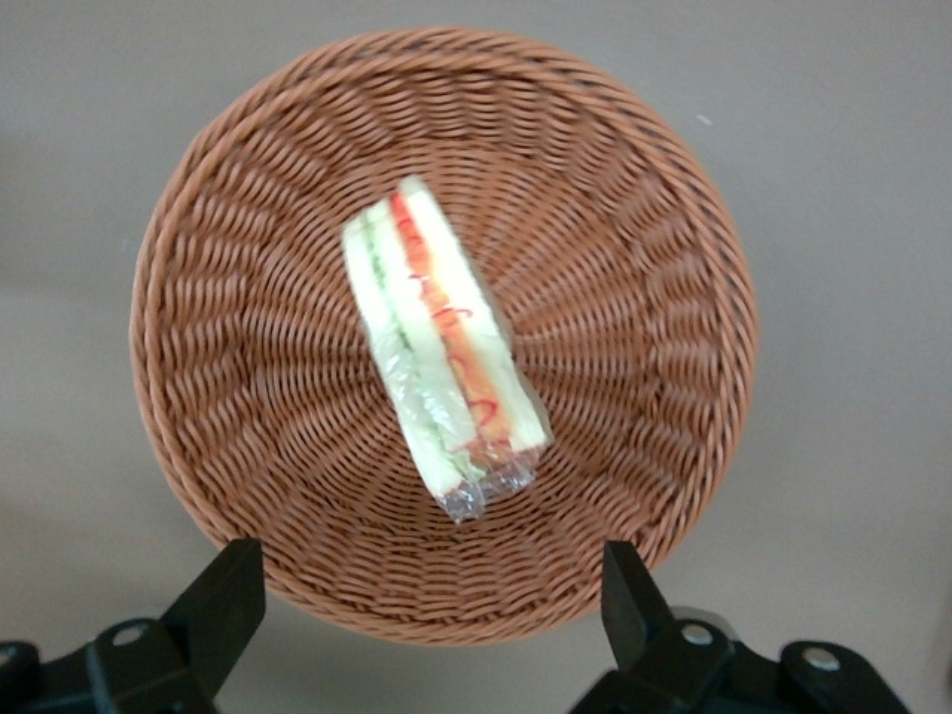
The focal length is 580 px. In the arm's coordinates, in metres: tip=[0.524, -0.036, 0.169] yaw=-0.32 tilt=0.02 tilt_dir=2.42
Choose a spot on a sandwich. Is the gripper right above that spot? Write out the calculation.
Sandwich: at (439, 350)
Going straight down, the gripper lands at: (446, 503)
Error right in the picture ≈ -0.003 m
Error up in the picture ≈ 0.048 m
Picture right, in the arm's axes = (cos(yaw), sin(yaw)) = (cos(-0.32), sin(-0.32)) = (0.949, -0.315)
Picture up, in the arm's axes = (-sin(yaw), cos(yaw)) = (0.315, 0.949)
Move = error right × picture right + error up × picture up = -0.003 × (0.949, -0.315) + 0.048 × (0.315, 0.949) = (0.012, 0.046) m
Goal = tip + move = (0.524, -0.036) + (0.012, 0.046) = (0.536, 0.010) m
Distance to move = √(0.012² + 0.046²) = 0.048 m
Lined up (within 0.02 m)? 0.048 ≥ 0.02, so no
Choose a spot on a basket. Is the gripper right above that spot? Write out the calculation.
Basket: at (223, 372)
Going straight down, the gripper lands at: (446, 503)
Error right in the picture ≈ -0.126 m
Error up in the picture ≈ 0.027 m
Picture right, in the arm's axes = (cos(yaw), sin(yaw)) = (cos(-0.32), sin(-0.32)) = (0.949, -0.315)
Picture up, in the arm's axes = (-sin(yaw), cos(yaw)) = (0.315, 0.949)
Move = error right × picture right + error up × picture up = -0.126 × (0.949, -0.315) + 0.027 × (0.315, 0.949) = (-0.111, 0.065) m
Goal = tip + move = (0.524, -0.036) + (-0.111, 0.065) = (0.413, 0.029) m
Distance to move = √((-0.111)² + 0.065²) = 0.129 m
Lined up (within 0.02 m)? 0.129 ≥ 0.02, so no
